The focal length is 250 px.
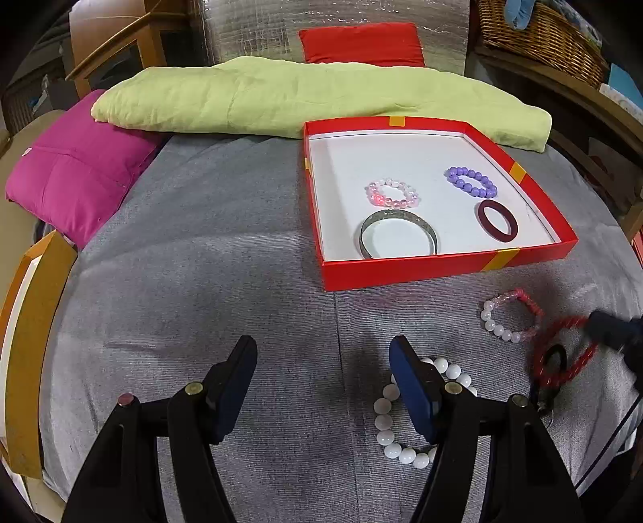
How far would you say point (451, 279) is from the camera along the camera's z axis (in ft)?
0.54

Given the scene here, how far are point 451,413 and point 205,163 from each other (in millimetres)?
378

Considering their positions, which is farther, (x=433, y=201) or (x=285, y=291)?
(x=433, y=201)

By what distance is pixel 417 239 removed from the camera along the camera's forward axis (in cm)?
18.3

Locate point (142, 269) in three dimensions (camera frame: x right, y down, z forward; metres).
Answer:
(-0.176, -0.007, 0.197)

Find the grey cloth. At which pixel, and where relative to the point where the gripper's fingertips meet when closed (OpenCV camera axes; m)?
(200,302), offset (-0.091, -0.015, 0.040)

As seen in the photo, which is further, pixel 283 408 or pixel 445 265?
pixel 445 265

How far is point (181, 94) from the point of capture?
24.6cm

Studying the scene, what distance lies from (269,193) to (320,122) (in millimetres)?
150

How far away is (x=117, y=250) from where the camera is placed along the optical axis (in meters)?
0.22

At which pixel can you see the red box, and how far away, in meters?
(402, 274), 0.157 meters

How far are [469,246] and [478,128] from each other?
0.956ft

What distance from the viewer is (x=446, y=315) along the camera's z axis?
0.490 ft

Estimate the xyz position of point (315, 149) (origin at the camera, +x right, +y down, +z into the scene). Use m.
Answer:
(-0.007, -0.162, 0.289)

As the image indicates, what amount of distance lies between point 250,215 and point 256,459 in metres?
0.20

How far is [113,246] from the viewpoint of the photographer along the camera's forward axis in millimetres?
223

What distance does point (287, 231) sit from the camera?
0.21 meters

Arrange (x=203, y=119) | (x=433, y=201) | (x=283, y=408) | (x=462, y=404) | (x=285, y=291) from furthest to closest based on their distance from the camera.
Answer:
(x=203, y=119), (x=433, y=201), (x=285, y=291), (x=283, y=408), (x=462, y=404)

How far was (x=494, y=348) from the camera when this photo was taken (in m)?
0.13
